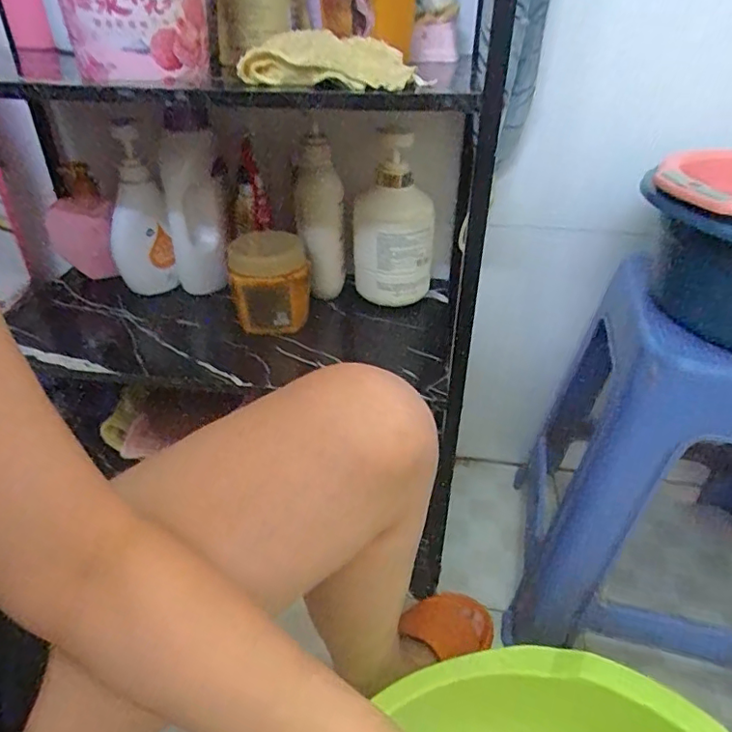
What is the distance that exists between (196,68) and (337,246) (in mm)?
272

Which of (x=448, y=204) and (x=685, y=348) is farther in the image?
(x=448, y=204)

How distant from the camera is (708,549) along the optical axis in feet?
2.850

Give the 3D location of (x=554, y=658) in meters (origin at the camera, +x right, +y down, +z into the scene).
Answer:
(0.183, 0.283, 0.522)

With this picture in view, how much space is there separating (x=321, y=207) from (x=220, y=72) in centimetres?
18.3

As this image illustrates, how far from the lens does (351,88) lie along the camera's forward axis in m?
0.430

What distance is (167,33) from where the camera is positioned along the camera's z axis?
0.443 meters

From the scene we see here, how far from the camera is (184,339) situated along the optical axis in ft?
2.189

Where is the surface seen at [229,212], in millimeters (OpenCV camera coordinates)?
(-178, -200, 703)

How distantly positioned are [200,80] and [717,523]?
0.975 meters

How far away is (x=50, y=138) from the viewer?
28.48 inches

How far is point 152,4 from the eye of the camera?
16.67 inches

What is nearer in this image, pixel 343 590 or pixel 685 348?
pixel 343 590

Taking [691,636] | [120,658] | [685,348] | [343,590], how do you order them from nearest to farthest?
1. [120,658]
2. [343,590]
3. [685,348]
4. [691,636]

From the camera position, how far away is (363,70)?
1.363 ft

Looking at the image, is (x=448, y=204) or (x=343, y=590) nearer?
(x=343, y=590)

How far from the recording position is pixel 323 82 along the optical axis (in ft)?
1.406

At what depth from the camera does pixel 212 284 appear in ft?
2.455

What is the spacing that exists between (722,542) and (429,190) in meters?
0.727

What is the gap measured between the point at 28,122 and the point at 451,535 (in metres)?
0.848

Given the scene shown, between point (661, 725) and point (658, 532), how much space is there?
51.2 centimetres

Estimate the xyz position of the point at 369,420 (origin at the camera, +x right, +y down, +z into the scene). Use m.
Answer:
(0.002, 0.035, 0.344)

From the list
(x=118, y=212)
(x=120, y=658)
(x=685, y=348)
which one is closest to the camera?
(x=120, y=658)
